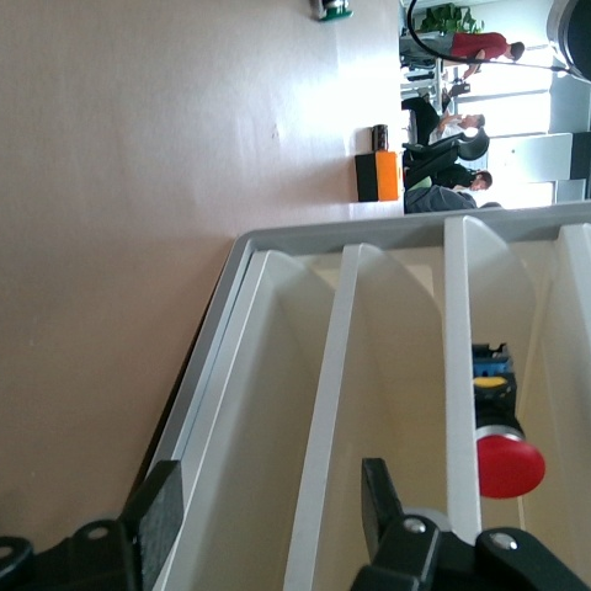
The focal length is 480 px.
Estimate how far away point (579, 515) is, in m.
0.23
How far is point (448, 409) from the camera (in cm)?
21.4
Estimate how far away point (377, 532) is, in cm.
12.1
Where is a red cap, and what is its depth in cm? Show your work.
Location: (511, 462)
Endpoints: (511, 437), (511, 496)
Apparent size = 496 - 437 = 59 px
Actual size: about 2.7 cm
Distance = focal length * actual size / apparent size = 480 * 2.7 / 59 = 22.0 cm
